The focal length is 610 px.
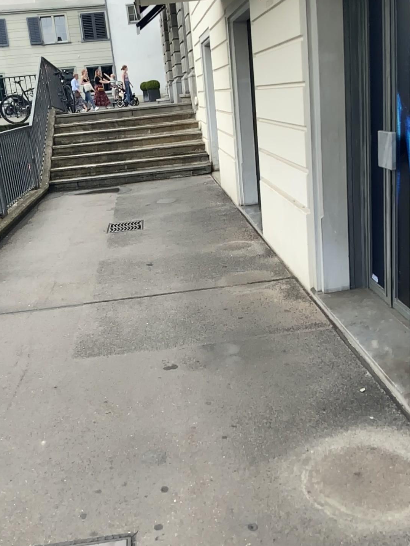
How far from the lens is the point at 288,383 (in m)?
2.99

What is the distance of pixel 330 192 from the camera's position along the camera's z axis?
3865 mm

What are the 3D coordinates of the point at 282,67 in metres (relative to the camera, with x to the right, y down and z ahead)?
(0.54, -1.44, 4.21)

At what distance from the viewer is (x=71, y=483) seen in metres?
2.40

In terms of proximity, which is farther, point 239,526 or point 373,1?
point 373,1

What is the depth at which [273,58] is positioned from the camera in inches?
174

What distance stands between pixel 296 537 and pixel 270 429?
0.66 meters

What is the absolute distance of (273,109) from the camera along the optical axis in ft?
15.2

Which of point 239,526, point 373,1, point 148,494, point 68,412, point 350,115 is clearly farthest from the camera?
point 350,115

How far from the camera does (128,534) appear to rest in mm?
2096

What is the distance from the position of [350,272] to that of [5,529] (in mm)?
2657

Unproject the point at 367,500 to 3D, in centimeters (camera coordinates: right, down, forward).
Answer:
(56, 79, 213)

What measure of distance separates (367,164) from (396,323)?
3.26ft

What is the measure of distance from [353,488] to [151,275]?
9.78 ft

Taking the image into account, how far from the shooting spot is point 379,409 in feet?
8.78

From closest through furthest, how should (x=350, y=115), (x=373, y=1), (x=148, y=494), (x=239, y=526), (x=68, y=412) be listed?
(x=239, y=526) → (x=148, y=494) → (x=68, y=412) → (x=373, y=1) → (x=350, y=115)

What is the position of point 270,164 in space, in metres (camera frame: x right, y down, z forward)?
(0.54, -0.89, 4.93)

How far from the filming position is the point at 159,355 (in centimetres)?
347

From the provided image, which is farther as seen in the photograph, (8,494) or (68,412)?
(68,412)

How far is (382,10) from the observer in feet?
10.5

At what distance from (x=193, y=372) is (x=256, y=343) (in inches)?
18.2

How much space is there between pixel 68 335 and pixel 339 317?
170cm

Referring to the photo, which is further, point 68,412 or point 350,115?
point 350,115
